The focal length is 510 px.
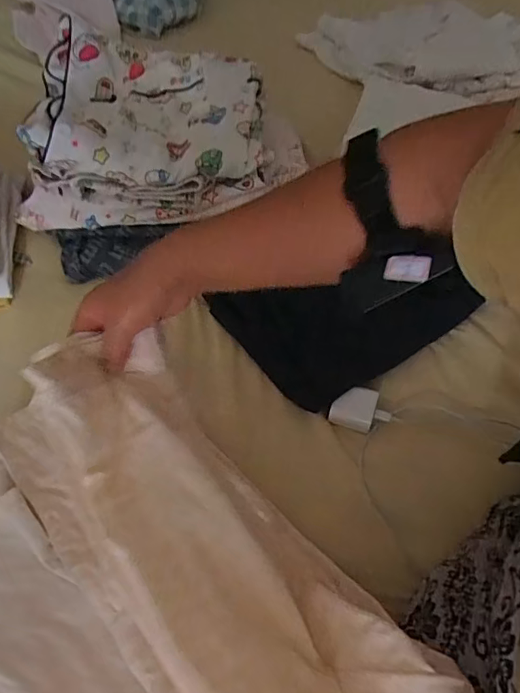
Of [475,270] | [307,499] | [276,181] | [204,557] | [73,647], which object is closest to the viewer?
[475,270]

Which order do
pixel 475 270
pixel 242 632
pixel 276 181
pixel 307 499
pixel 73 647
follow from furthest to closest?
1. pixel 276 181
2. pixel 307 499
3. pixel 73 647
4. pixel 242 632
5. pixel 475 270

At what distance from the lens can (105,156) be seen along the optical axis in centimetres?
55.6

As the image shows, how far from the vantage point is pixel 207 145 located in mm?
590

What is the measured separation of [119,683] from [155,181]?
48.7 cm

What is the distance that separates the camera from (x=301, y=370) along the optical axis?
2.016ft

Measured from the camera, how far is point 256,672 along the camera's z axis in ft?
0.983

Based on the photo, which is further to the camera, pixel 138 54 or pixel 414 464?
pixel 138 54

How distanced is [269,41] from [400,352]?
738mm

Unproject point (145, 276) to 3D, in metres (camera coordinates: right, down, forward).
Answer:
(-0.089, -0.054, 0.399)

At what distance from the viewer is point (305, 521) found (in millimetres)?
475

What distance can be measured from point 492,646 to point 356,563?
0.527 feet

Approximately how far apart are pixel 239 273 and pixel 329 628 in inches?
10.10

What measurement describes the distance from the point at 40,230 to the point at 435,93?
57.6cm

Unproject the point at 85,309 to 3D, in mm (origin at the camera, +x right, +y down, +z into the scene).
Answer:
(-147, -31, 427)

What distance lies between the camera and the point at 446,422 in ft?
1.712

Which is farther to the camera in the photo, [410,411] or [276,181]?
[276,181]

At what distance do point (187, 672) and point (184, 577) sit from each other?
61 mm

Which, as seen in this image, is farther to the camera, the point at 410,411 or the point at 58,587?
the point at 410,411

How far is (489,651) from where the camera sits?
307 millimetres

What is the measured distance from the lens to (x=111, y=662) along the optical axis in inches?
15.19

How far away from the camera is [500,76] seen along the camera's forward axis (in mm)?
797

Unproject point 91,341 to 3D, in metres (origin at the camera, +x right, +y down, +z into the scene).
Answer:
(-0.142, -0.004, 0.426)
